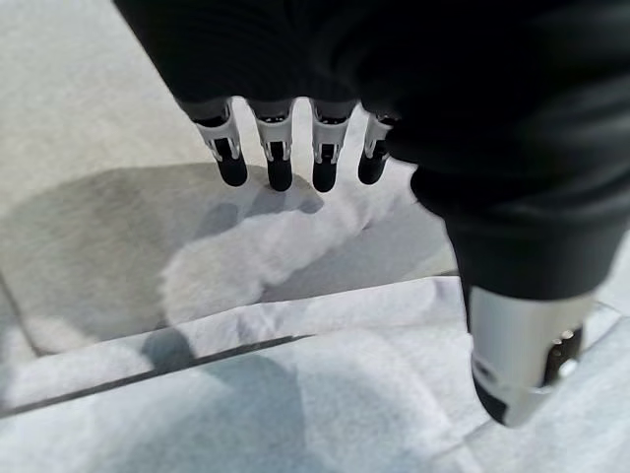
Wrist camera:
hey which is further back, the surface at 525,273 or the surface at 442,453 the surface at 442,453
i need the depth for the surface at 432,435 0.111 m
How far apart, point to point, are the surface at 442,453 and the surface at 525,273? 0.091 m
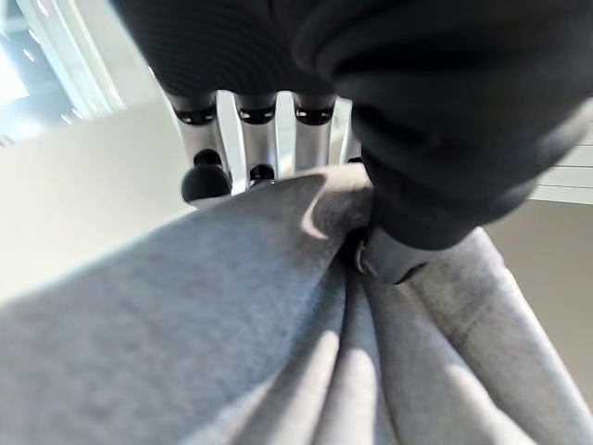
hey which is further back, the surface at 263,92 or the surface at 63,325 the surface at 263,92
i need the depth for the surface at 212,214 0.088 m
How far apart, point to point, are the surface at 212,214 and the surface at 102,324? 0.039 m
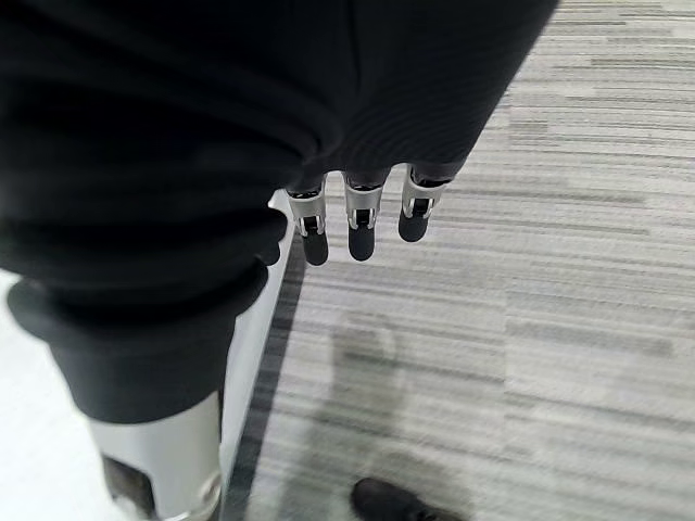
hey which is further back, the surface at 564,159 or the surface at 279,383 the surface at 564,159
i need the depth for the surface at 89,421 0.062 m
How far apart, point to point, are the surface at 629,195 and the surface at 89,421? 0.876 m
